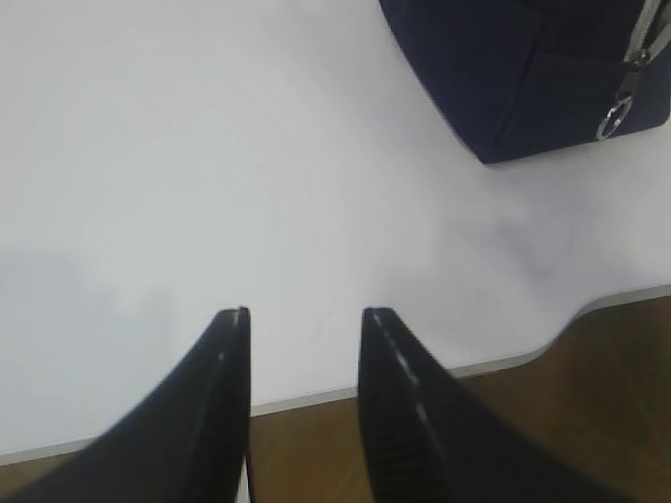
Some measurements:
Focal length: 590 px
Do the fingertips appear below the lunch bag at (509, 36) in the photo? Yes.
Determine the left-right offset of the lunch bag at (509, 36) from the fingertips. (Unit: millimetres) Measured left/right from the fingertips, the lunch bag at (509, 36) sits 116 millimetres right.
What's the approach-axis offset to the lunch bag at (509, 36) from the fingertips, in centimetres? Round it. The along-axis distance from the fingertips to the lunch bag at (509, 36) works out to 24 centimetres.
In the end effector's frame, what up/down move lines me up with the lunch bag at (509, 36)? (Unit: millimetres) For the arm to point straight at the lunch bag at (509, 36), its up/down shift in the gripper's frame is 38 millimetres up.
